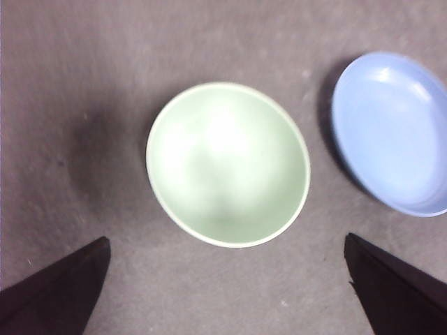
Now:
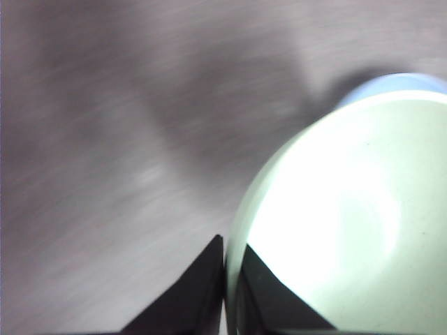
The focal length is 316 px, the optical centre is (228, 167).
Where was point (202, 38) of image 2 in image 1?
[246, 20]
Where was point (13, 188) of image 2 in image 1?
[115, 93]
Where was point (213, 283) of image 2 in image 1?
on the gripper
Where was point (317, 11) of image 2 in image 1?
[323, 14]
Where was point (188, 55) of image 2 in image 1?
[236, 28]
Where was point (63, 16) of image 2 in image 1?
out of view
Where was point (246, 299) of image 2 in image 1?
on the gripper
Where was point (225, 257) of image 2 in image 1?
on the gripper
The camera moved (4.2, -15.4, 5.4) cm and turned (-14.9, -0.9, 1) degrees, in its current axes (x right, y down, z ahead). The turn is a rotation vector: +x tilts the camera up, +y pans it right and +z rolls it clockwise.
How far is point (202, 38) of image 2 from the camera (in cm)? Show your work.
Match in image 1: (246, 20)
Lens distortion: small
With the camera's turn undone = (246, 20) rotated by (14.9, 0.9, -1) degrees = (251, -97)
Parallax in y = -97 - 38 = -135 px
Pixels from centre = -97 - 167 = -264 px
Depth = (focal length · move down - pixels from centre · move ahead) / parallax = (316 · (-15.4) - (-264) · 5.4) / (-135) = (-4866.4 - (-1425.6)) / (-135) = -3440.8 / (-135) = 25.5 cm
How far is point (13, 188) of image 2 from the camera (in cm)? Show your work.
Match in image 1: (115, 93)
Lens distortion: small
With the camera's turn undone = (115, 93) rotated by (14.9, 0.9, -1) degrees = (107, 1)
Parallax in y = 1 - 188 = -187 px
Pixels from centre = 1 - 167 = -166 px
Depth = (focal length · move down - pixels from centre · move ahead) / parallax = (316 · (-15.4) - (-166) · 5.4) / (-187) = (-4866.4 - (-896.4)) / (-187) = -3970 / (-187) = 21.2 cm
